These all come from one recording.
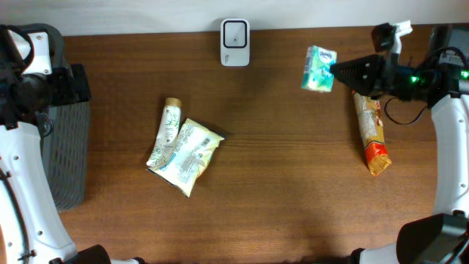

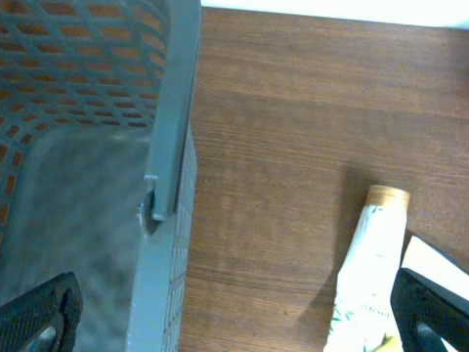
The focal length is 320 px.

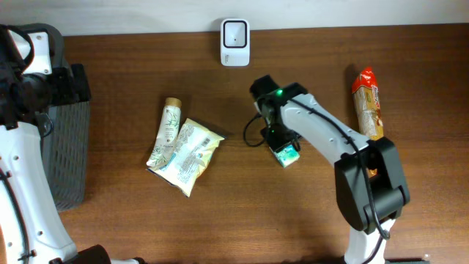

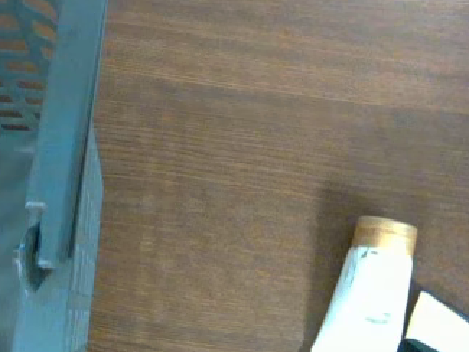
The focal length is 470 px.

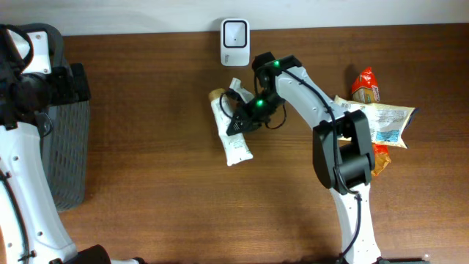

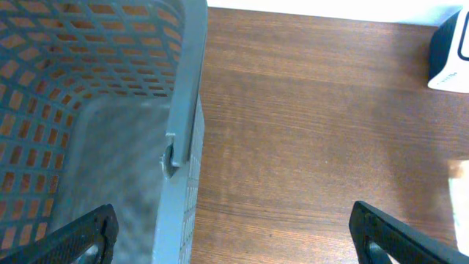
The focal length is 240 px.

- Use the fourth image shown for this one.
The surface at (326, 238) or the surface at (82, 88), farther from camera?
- The surface at (326, 238)
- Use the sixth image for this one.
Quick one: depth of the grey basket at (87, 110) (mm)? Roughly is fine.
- Approximately 423 mm
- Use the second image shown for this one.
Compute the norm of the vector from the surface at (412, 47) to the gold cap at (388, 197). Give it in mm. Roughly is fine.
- Approximately 255 mm
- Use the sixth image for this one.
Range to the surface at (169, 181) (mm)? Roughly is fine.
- Approximately 157 mm
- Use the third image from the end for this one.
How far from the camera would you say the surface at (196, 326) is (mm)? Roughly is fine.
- Approximately 408 mm
